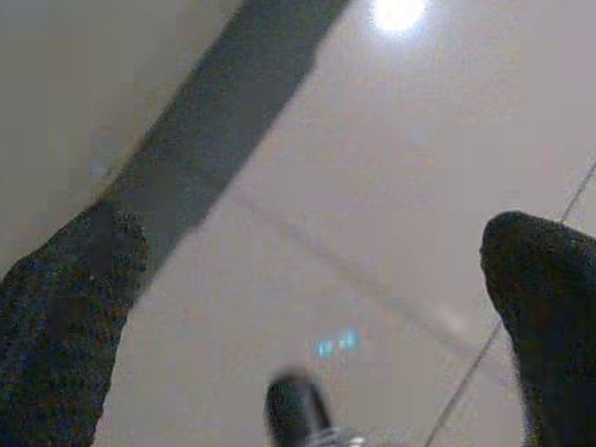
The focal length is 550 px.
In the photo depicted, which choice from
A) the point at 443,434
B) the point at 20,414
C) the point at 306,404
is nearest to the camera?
the point at 20,414

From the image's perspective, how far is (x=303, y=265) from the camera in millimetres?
672

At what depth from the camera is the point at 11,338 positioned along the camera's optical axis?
6.5cm

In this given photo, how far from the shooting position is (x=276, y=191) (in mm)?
677

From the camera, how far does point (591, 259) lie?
8.1 cm

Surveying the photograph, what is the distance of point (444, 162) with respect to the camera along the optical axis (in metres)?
0.683

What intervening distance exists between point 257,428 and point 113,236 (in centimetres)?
61.6

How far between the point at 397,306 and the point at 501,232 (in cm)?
57.7

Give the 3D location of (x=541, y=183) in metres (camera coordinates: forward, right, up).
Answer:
(0.685, 0.299, 0.050)

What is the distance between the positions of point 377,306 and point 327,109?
9.82 inches

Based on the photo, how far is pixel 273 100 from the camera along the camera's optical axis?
0.682 metres

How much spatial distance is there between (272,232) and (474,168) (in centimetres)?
26.1

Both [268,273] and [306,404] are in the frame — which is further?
[268,273]

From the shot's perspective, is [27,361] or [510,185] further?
[510,185]

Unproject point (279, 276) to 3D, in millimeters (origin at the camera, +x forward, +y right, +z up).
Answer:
(671, -24, -64)

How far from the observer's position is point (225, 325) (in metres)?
0.666

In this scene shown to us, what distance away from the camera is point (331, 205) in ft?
2.219

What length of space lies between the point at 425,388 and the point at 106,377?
0.622 m

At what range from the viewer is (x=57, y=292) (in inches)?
2.80

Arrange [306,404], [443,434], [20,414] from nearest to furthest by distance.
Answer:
1. [20,414]
2. [306,404]
3. [443,434]

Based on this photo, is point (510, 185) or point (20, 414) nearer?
point (20, 414)

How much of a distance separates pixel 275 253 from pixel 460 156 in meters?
0.259

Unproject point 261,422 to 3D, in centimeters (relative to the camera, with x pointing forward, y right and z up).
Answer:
(65.6, -4.4, -23.4)
